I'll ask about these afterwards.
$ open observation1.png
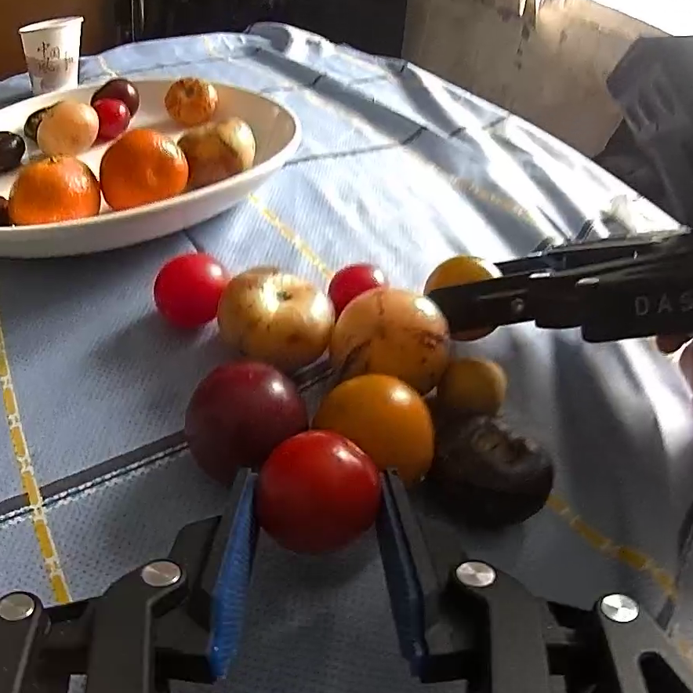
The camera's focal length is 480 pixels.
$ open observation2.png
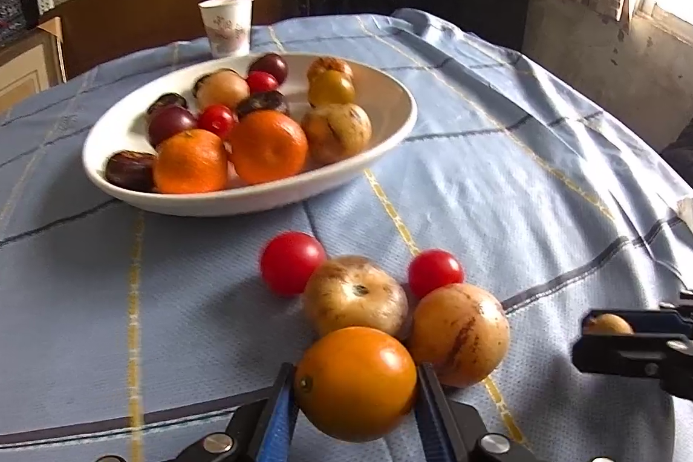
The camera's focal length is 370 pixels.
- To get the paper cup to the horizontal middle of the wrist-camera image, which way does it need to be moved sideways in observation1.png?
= right
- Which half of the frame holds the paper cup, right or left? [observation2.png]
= left
